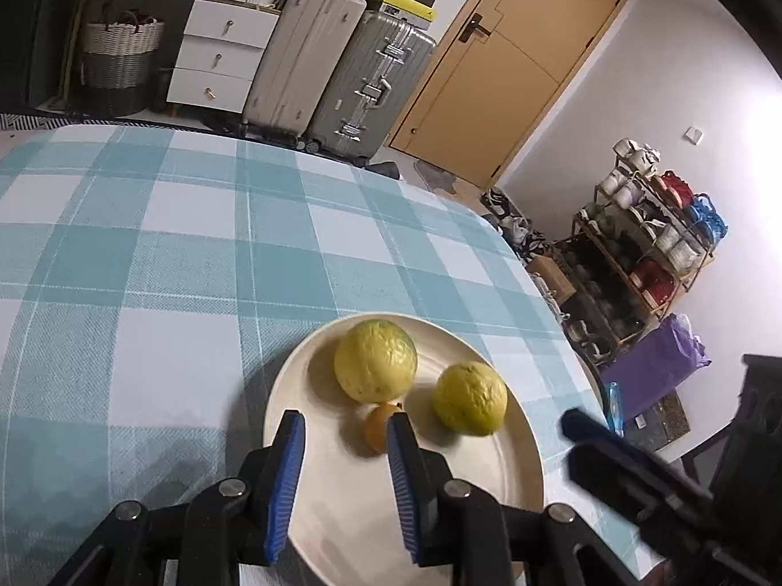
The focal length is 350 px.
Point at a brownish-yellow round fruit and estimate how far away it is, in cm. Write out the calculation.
Pixel: (377, 355)
Endpoints: (334, 361), (417, 361)
Size in the image = 417 - 334 = 83 px
True size: about 4.7 cm
Depth = focal length * true size / size in the image = 350 * 4.7 / 83 = 19.8 cm
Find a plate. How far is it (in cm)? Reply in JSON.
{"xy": [345, 530], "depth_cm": 16.1}
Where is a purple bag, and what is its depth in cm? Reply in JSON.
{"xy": [642, 376], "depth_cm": 111.0}
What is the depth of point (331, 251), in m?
0.301
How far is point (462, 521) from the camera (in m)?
0.068
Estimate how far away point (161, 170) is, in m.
0.273
